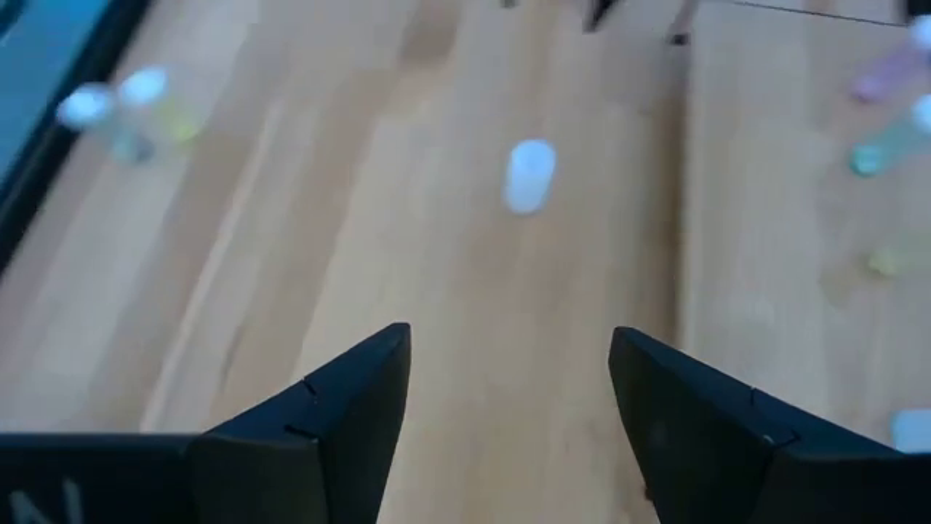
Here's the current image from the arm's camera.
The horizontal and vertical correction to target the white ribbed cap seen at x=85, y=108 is 28.6 centimetres to the left and 4.8 centimetres up.
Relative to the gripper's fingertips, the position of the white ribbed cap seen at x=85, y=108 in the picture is higher.
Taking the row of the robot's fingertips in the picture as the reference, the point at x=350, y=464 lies below it.
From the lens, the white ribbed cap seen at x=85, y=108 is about 33.3 centimetres away.
